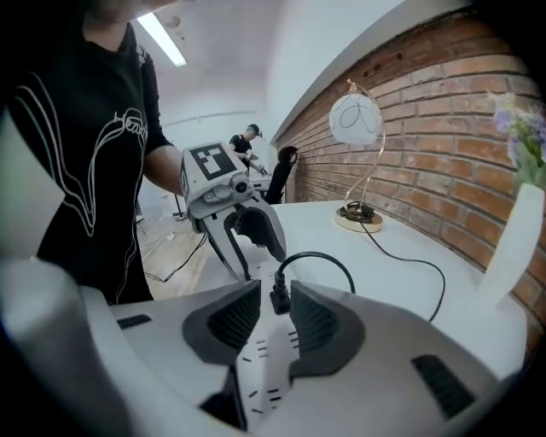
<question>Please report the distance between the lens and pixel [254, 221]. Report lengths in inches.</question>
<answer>Roughly 8.2 in.</answer>
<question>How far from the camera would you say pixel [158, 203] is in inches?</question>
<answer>Roughly 87.6 in.</answer>
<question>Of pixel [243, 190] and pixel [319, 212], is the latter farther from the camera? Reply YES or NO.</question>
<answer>YES.</answer>
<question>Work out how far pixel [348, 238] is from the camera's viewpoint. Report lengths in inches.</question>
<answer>Roughly 11.5 in.</answer>
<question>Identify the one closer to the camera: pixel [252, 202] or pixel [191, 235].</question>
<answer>Pixel [252, 202].</answer>
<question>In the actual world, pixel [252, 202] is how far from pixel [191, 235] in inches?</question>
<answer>Roughly 72.6 in.</answer>
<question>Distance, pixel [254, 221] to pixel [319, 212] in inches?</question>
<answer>Roughly 13.2 in.</answer>
